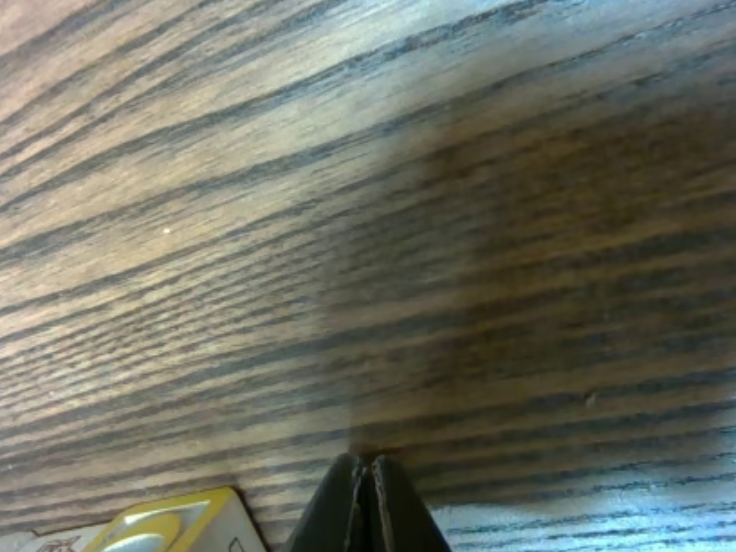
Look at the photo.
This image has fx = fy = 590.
I'd like the distance from the camera to the surface at column 174, row 404. Measure in mm.
110 millimetres
Depth of the surface at column 372, row 264 from the viewer in mm?
90 millimetres
Guess how far the surface at column 626, row 53 is from the lens. Measure in mm.
72 millimetres
Let me know the depth of the surface at column 264, row 40. Measure in mm.
85 millimetres
Next, the distance between the surface at column 451, row 524 and the surface at column 350, row 94. Measure in mm.
71 millimetres
Estimate the distance between the camera and the surface at column 116, row 125. Measure in mm.
97 millimetres
Give an estimate of the distance between the surface at column 372, row 264 and the surface at column 626, row 53. Measure in mm.
44 millimetres
From where this photo was taken, how far away is the surface at column 350, row 94 in mm?
84 millimetres
